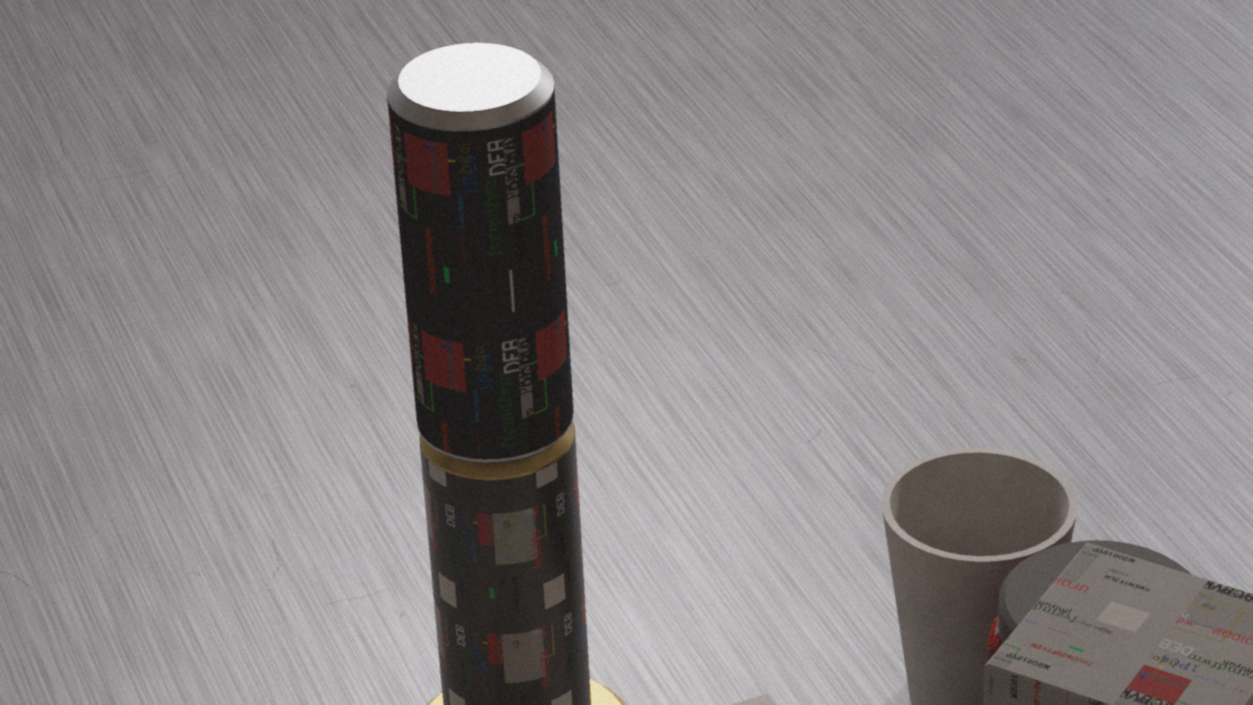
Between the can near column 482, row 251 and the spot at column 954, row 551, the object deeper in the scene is the spot at column 954, row 551.
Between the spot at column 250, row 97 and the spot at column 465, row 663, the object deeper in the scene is the spot at column 250, row 97.
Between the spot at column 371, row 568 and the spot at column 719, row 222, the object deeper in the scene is the spot at column 719, row 222.
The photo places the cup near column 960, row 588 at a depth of 119cm.
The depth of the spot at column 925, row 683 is 123cm.
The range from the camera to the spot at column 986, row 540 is 125cm.
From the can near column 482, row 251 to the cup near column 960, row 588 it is 24cm.
